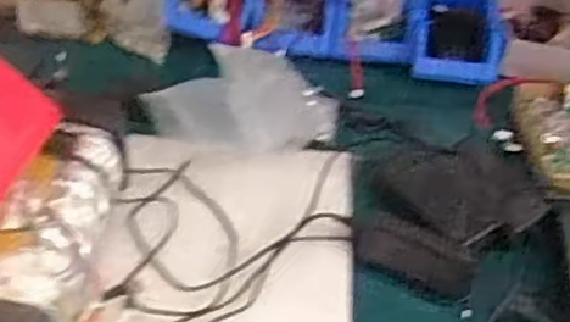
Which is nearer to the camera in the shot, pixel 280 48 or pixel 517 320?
pixel 517 320

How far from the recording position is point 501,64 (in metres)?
1.179

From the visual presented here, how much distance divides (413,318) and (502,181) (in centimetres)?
23.6

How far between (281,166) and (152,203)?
0.181m

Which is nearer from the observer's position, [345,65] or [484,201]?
[484,201]

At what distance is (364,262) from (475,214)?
0.496 feet

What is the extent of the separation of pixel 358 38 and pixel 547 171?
32.0cm

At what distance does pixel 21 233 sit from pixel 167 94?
297 millimetres

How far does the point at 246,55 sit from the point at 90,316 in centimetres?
44.0

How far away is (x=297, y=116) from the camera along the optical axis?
1.109 metres

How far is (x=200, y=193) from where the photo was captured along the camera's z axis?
1.034 meters

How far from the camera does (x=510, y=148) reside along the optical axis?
1.107m

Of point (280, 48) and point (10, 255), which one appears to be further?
point (280, 48)

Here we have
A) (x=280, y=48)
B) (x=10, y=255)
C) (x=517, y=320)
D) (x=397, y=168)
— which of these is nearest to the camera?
(x=10, y=255)

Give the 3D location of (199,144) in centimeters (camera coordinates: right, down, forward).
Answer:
(-10.9, -2.1, 106.5)

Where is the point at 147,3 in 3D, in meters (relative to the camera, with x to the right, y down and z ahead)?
(-0.188, -0.217, 1.153)

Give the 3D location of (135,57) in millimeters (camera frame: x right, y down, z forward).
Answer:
(-211, -146, 1186)

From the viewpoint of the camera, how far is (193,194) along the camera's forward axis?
102.2 cm

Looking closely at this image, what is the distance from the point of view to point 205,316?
0.904 meters

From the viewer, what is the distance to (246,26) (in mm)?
1171

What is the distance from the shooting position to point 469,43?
1.288 metres

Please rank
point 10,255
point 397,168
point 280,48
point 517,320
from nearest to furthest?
point 10,255, point 517,320, point 397,168, point 280,48

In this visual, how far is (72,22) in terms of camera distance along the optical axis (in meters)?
1.175
